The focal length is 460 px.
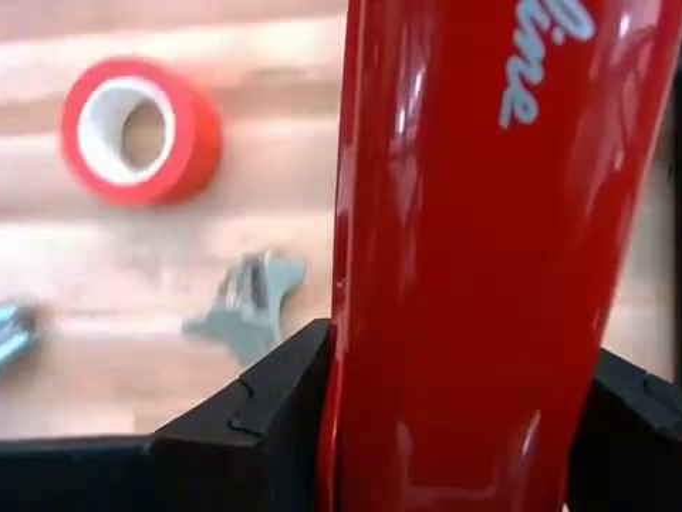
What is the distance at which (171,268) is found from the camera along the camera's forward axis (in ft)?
0.770

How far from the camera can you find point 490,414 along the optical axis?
63 mm

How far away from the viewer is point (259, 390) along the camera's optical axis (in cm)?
7.2

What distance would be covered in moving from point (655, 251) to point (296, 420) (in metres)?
0.184

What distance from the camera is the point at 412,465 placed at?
0.068 meters

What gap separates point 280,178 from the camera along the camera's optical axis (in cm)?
21.9

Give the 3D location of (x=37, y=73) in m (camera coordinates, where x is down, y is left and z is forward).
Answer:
(-0.090, 0.148, 0.241)

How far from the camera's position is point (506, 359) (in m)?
0.061

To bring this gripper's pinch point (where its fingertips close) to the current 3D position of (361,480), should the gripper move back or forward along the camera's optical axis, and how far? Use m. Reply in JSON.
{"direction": "back", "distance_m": 0.035}

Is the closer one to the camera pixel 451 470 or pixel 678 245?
pixel 451 470

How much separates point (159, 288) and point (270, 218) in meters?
0.067

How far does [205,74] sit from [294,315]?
0.396 ft

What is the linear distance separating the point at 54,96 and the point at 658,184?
0.943 feet

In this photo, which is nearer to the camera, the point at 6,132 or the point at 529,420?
the point at 529,420

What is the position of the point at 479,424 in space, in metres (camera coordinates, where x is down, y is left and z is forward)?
(0.024, -0.020, 0.064)

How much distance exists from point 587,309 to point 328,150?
0.552 ft

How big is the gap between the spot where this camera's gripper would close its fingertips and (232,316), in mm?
115

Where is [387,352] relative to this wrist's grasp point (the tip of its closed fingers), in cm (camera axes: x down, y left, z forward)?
(-0.5, 1.6, -4.3)

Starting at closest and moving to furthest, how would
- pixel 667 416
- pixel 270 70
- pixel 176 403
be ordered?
pixel 667 416, pixel 270 70, pixel 176 403

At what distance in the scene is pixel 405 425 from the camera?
6.7cm

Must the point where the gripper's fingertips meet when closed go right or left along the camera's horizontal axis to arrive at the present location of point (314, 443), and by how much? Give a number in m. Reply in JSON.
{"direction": "left", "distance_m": 0.027}

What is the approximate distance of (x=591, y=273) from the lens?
0.186 ft

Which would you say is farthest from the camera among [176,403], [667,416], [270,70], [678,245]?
[176,403]

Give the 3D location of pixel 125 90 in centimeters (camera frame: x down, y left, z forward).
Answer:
(-7.0, 9.0, 20.5)

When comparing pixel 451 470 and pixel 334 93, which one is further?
pixel 334 93

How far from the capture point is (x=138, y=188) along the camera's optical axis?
0.676ft
